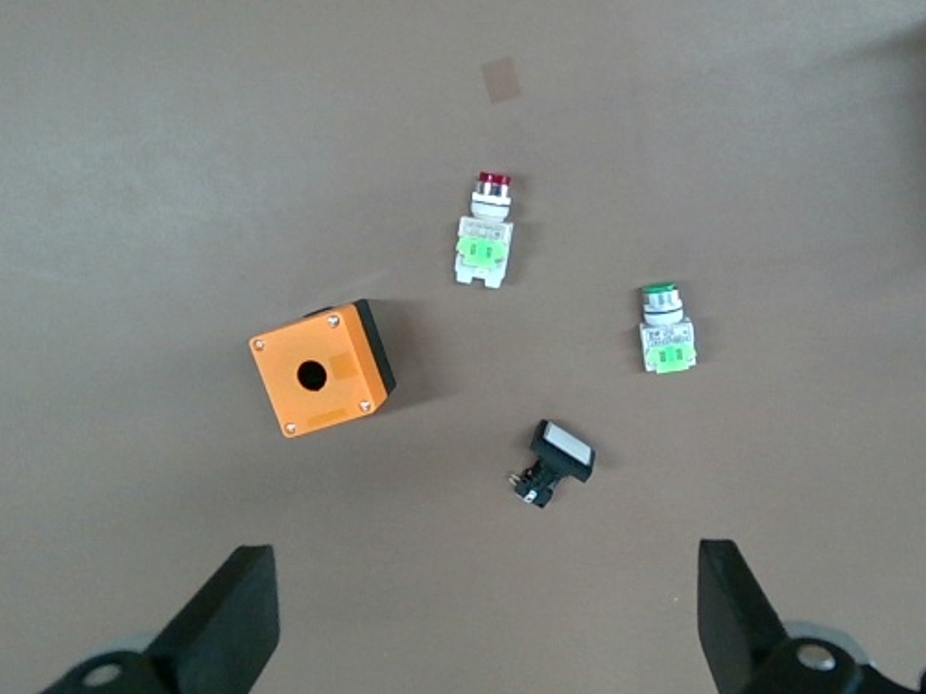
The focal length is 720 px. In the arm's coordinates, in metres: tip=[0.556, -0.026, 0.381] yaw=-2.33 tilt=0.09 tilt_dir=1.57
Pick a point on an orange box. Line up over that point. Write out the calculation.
Orange box: pixel (320, 370)
Spot straight below the gripper: (556, 294)
Gap right in the image ≈ -0.167 m
Gap up in the image ≈ -0.044 m
Image right, in the arm's axes = (cos(yaw), sin(yaw)) = (cos(-2.33), sin(-2.33)) = (-0.688, -0.725)
Image up, in the arm's axes = (-sin(yaw), cos(yaw)) = (0.725, -0.688)
Move = gap right × image right + gap up × image up = -0.167 × (-0.688, -0.725) + (-0.044) × (0.725, -0.688) = (0.083, 0.151) m
Target = tip + move = (0.556, -0.026) + (0.083, 0.151) = (0.639, 0.125) m
Distance to move = √(0.083² + 0.151²) = 0.172 m
Already lined up (within 0.02 m)? 0.172 ≥ 0.02, so no
